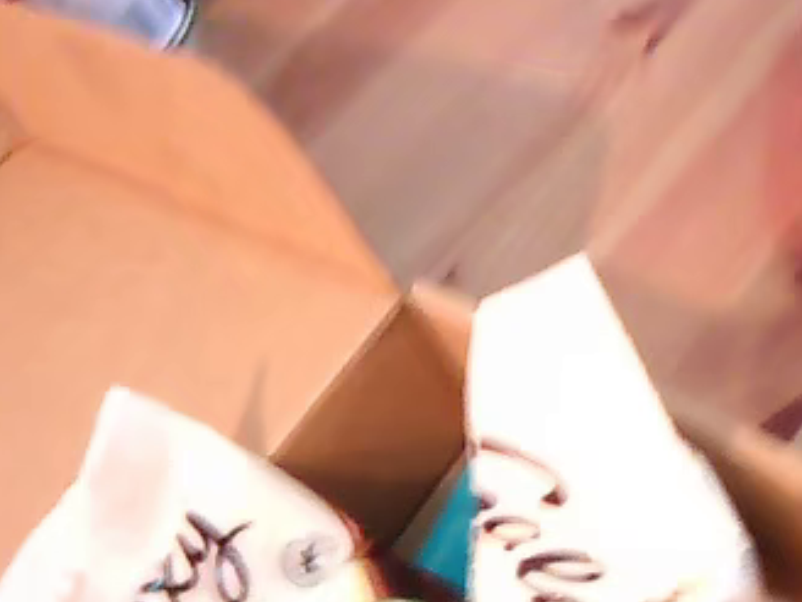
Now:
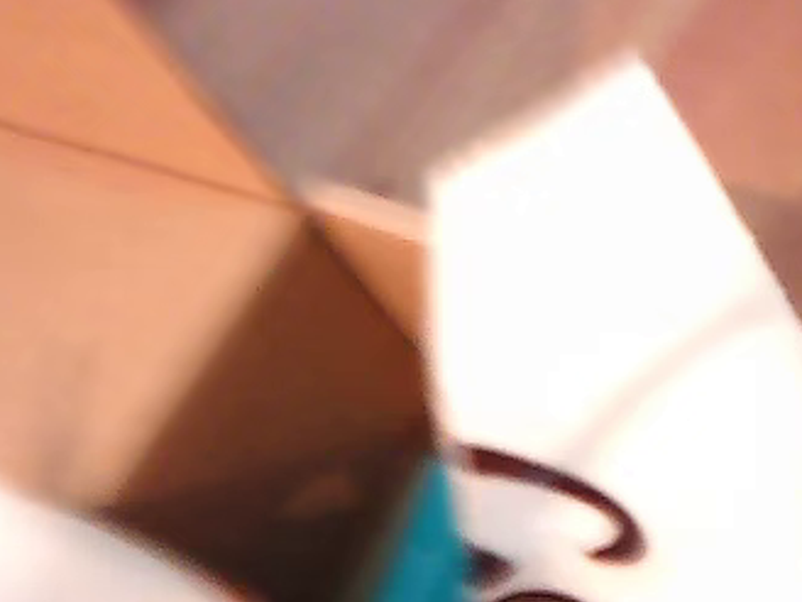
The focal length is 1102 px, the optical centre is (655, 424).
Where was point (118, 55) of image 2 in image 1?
[312, 200]
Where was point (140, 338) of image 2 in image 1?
[302, 364]
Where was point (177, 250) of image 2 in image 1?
[328, 313]
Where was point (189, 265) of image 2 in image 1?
[335, 323]
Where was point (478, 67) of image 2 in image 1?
[527, 199]
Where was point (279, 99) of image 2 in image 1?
[388, 206]
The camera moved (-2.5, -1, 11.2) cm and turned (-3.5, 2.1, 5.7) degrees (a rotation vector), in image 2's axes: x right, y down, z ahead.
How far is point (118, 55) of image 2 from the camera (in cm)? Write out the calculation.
Same point in image 1: (312, 200)
Lens distortion: small
Corrected for the turn = (312, 200) rotated by (3.5, -2.1, -5.7) degrees = (238, 164)
Shift in x = 238 − 118 = 120 px
Pixels from centre = 238 − 655 = -417 px
Depth = (focal length × move right − pixels from centre × move ahead) / shift = (1102 × (-2.5) − (-417) × 11.2) / 120 = (-2755 − (-4670.4)) / 120 = 1915.4 / 120 = 16.0 cm
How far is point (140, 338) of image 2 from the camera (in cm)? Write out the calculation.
Same point in image 1: (302, 364)
Lens distortion: small
Corrected for the turn = (302, 364) rotated by (3.5, -2.1, -5.7) degrees = (248, 333)
Shift in x = 248 − 140 = 108 px
Pixels from centre = 248 − 655 = -407 px
Depth = (focal length × move right − pixels from centre × move ahead) / shift = (1102 × (-2.5) − (-407) × 11.2) / 108 = (-2755 − (-4558.4)) / 108 = 1803.4 / 108 = 16.7 cm
